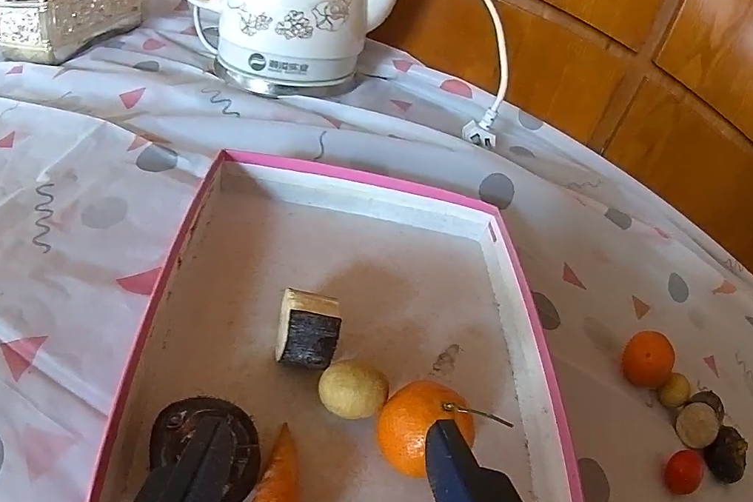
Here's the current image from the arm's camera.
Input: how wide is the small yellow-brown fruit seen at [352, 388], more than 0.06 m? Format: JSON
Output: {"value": false}
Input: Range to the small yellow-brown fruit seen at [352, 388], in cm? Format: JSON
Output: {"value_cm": 18.4}
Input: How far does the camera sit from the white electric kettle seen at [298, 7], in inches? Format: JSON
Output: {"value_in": 13.2}
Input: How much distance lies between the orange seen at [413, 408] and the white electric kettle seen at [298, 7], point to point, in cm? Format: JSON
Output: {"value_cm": 34.7}
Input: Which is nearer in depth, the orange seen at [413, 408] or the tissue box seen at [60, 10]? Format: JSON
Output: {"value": "orange"}
